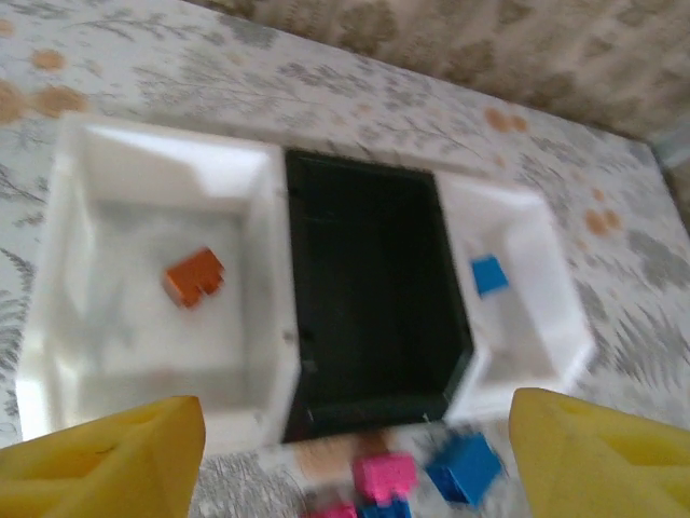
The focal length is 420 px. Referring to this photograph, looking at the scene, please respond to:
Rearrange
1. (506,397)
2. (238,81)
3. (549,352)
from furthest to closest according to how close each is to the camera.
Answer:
(238,81) > (549,352) > (506,397)

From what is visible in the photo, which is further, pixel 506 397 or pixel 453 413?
pixel 506 397

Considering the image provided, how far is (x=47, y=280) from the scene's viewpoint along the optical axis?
0.618 ft

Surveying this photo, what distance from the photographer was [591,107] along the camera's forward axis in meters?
0.610

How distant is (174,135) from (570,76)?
528 millimetres

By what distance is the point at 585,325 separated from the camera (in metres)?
0.328

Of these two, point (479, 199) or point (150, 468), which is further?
point (479, 199)

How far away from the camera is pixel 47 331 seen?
182 mm

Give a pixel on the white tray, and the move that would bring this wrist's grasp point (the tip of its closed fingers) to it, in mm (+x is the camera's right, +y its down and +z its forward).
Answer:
(60,281), offset (-137, -24, 101)

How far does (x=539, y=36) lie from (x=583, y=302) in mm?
311

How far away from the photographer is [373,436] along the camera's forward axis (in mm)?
304

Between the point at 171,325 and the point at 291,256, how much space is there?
99 millimetres

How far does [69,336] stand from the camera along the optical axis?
21.9cm

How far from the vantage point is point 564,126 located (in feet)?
1.942

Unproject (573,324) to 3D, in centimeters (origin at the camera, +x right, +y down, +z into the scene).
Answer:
(17.9, 5.1, 33.3)

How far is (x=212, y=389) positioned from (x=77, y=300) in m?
0.096

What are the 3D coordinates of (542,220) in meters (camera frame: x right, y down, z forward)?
(0.168, -0.034, 0.363)

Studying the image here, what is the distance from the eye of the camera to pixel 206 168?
26.7cm
